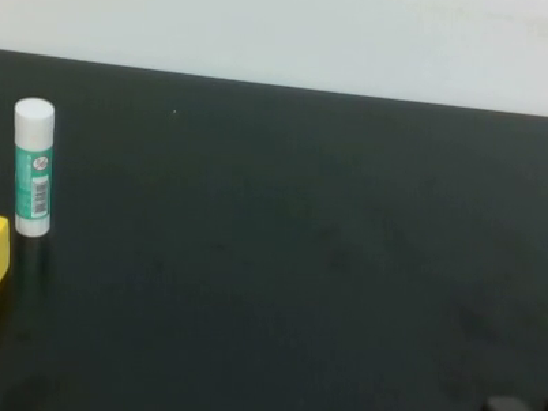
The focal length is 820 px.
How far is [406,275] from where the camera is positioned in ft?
1.500

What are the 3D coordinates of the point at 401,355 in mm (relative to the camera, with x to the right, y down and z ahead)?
(62, 74, 408)

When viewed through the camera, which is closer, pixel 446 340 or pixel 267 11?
pixel 446 340

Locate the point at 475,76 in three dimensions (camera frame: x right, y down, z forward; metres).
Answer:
(0.144, -0.093, 0.617)

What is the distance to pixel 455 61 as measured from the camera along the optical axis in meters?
0.607

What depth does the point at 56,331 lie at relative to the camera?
36.9cm

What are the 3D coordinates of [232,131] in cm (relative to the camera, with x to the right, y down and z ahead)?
(-2.7, -4.8, 53.4)

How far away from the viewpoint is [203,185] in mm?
481

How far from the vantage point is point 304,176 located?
20.11 inches

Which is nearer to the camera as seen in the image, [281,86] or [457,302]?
[457,302]

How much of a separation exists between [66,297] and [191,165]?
5.38 inches

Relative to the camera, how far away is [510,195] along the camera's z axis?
0.543 meters

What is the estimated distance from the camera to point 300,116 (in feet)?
1.856

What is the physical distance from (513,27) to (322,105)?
0.141 metres

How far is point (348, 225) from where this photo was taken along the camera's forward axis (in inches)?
18.96

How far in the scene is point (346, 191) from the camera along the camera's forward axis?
507 millimetres

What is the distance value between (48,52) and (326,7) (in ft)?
0.633

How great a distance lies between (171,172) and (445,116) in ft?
0.733

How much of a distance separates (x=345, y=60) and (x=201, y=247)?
0.723 feet

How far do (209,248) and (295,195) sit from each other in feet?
0.255
